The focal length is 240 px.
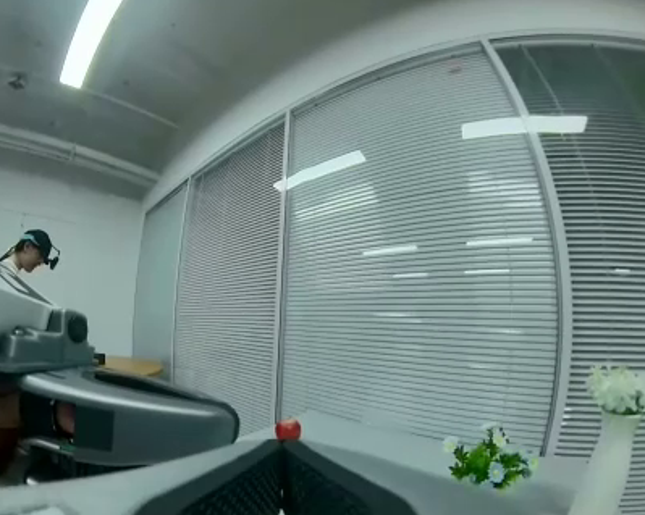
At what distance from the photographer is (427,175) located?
38.70 inches

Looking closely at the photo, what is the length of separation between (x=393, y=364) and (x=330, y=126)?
48.19 inches

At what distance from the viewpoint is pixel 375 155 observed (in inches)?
44.57

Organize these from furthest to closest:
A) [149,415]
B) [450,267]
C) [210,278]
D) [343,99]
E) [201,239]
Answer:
1. [201,239]
2. [210,278]
3. [343,99]
4. [450,267]
5. [149,415]

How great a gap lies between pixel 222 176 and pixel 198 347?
4.214ft

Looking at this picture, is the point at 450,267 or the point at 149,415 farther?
the point at 450,267

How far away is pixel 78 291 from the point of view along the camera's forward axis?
5.978 feet

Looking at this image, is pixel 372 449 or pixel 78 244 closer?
pixel 372 449

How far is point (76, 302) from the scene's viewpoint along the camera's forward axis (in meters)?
1.778

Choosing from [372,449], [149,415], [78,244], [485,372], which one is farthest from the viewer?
[78,244]

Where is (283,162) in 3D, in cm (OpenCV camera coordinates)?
(-20.9, -55.1, 139.3)

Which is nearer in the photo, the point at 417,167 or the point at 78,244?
the point at 417,167

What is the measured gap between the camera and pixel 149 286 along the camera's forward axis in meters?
2.079

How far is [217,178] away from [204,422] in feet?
6.575

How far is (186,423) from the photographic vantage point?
0.247ft

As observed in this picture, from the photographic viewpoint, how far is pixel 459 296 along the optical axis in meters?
0.803

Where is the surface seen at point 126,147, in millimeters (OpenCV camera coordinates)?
(-2330, -1524, 2461)

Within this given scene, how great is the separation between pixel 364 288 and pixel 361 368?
32.4 cm

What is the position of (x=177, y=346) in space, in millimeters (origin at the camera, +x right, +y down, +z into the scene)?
(-1127, 655, 1582)

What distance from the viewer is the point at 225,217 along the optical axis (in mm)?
1607

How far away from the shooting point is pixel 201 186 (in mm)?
1925

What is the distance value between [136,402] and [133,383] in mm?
50

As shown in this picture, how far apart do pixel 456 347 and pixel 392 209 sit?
1.919 ft
